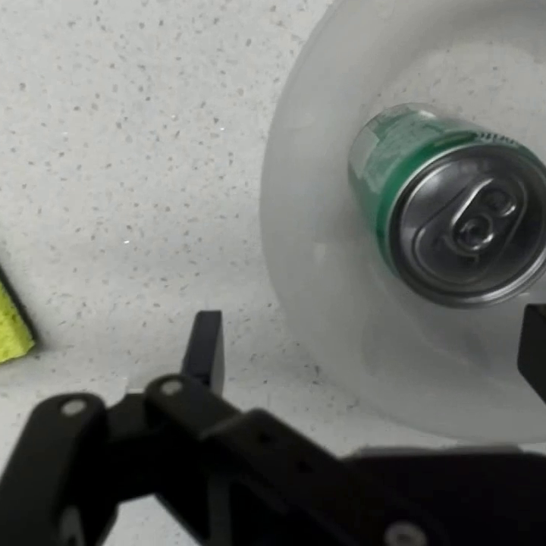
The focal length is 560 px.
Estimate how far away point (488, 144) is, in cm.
17.5
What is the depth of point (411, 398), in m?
0.296
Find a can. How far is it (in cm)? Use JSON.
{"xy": [456, 190], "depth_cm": 18.0}
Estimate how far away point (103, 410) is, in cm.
10.9
